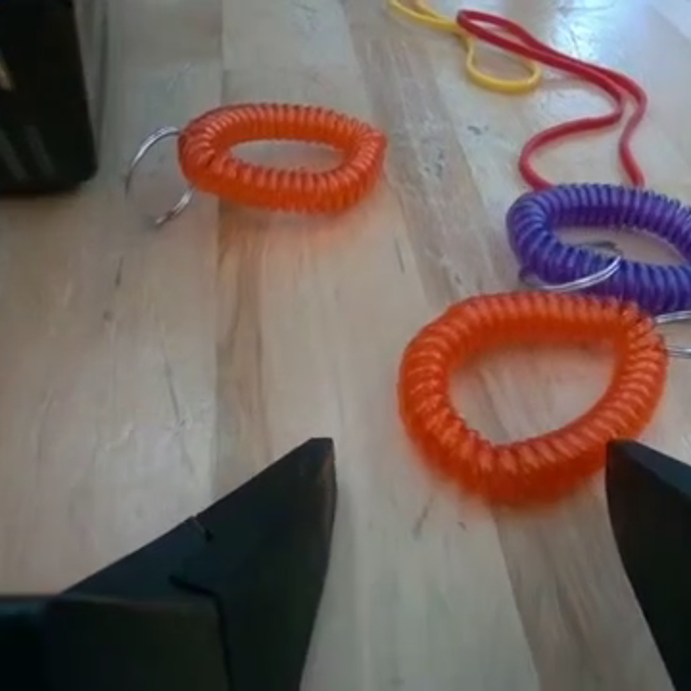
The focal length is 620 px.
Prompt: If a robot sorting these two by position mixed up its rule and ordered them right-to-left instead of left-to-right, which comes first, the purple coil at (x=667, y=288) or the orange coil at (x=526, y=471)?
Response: The purple coil.

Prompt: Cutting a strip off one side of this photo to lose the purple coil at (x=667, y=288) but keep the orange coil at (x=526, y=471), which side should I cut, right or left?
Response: Right.

